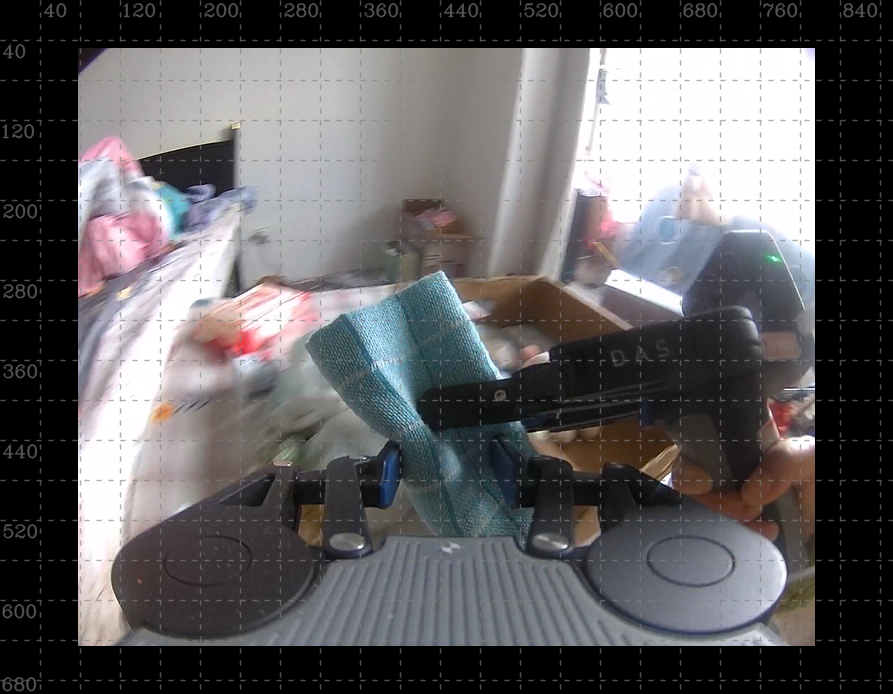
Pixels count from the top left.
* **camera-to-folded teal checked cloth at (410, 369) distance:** 0.4 ft
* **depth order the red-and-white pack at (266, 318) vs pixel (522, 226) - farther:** pixel (522, 226)
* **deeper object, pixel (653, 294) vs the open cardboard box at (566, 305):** pixel (653, 294)
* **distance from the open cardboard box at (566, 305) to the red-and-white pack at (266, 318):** 1.7 ft
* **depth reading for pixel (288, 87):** 4.3 ft
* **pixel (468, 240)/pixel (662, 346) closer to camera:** pixel (662, 346)
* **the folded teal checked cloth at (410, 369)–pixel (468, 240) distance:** 6.2 ft
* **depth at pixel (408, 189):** 6.5 ft
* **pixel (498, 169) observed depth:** 5.3 ft
